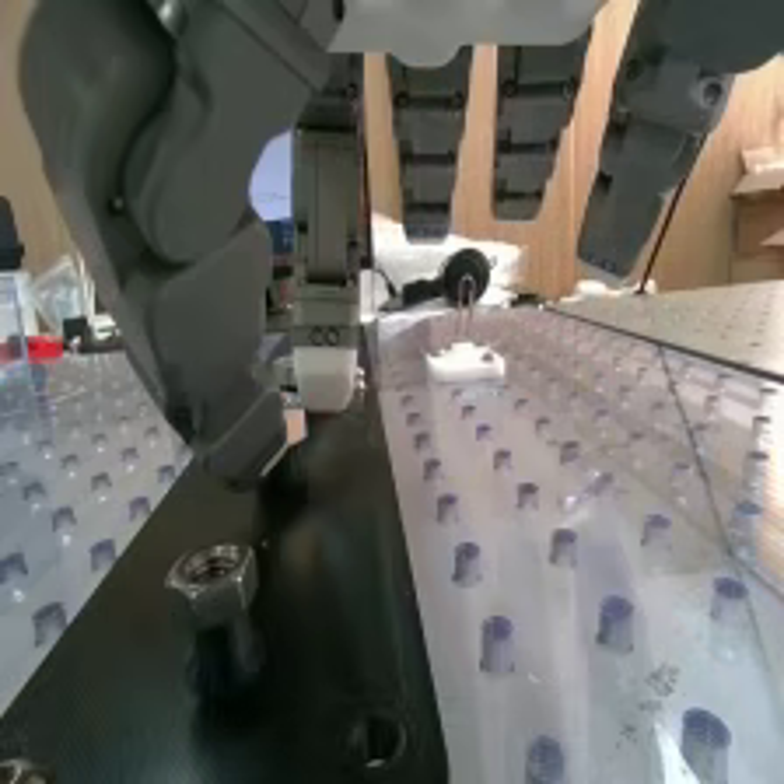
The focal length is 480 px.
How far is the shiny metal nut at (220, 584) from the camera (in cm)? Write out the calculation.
True span ≈ 1.2 cm
Edge pixels: (182, 594), (257, 575)
Apparent span = √((257 - 182)² + (594 - 575)²) = 77 px
Depth = focal length × true span / apparent span = 480 × 1.2 / 77 = 7.5 cm
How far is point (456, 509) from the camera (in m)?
0.14
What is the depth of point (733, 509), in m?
0.13
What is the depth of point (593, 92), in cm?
269.2
